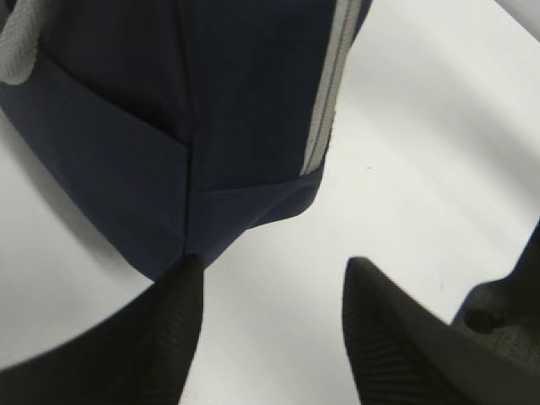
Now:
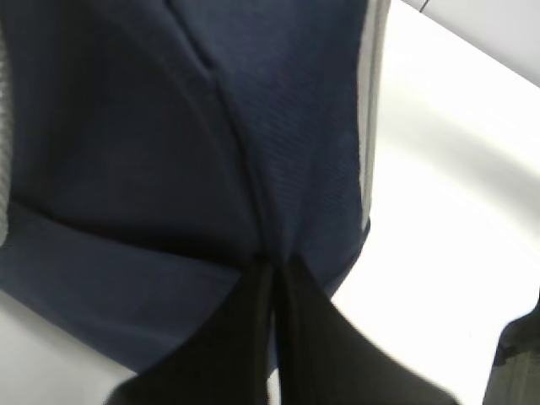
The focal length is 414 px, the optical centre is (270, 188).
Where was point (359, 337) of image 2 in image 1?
on the gripper
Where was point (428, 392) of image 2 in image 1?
on the gripper
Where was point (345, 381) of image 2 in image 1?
on the gripper
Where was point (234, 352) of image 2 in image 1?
on the gripper
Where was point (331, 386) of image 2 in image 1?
on the gripper
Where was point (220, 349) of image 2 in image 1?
on the gripper
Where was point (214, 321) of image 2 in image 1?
on the gripper
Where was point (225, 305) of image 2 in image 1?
on the gripper
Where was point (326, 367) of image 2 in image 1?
on the gripper
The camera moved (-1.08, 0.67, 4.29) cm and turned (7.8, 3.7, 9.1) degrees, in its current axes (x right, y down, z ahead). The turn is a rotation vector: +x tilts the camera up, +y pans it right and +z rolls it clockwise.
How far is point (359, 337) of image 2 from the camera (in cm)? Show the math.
Same point in image 1: it moves with the camera, so can't triangulate
Depth by eye ≈ 7.7 cm
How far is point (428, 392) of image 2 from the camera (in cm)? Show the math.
Same point in image 1: it moves with the camera, so can't triangulate
Depth by eye ≈ 5.8 cm
